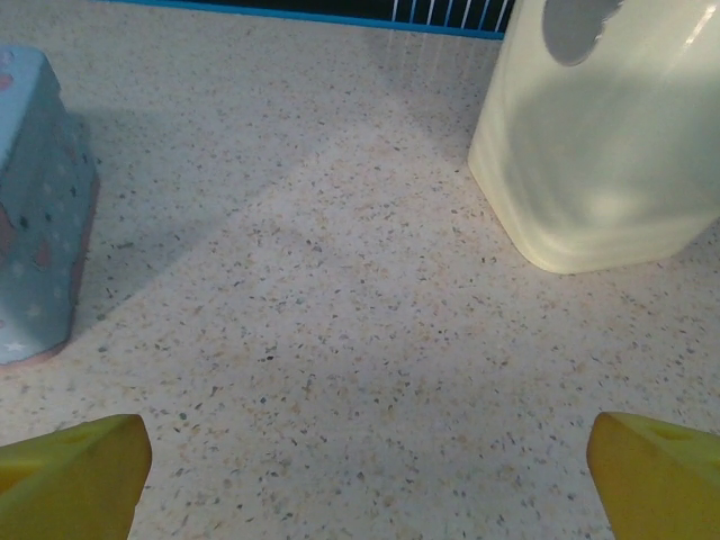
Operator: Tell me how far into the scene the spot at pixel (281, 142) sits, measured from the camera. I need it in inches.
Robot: 11.7 in
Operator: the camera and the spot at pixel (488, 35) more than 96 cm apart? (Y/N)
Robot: N
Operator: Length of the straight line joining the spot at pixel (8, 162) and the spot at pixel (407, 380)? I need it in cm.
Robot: 18.0 cm
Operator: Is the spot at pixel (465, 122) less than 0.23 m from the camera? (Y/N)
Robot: N
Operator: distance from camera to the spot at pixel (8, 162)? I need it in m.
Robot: 0.159 m
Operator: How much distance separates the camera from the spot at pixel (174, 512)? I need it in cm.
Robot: 16.1 cm
